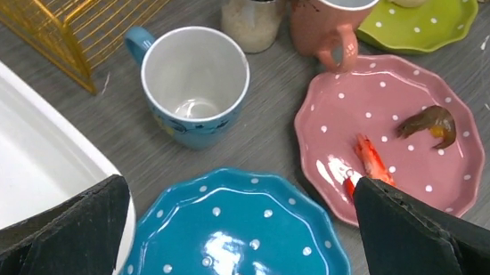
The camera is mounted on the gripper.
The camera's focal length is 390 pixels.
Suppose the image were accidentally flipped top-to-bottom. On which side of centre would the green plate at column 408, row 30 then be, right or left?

Right

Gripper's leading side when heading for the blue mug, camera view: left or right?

Left

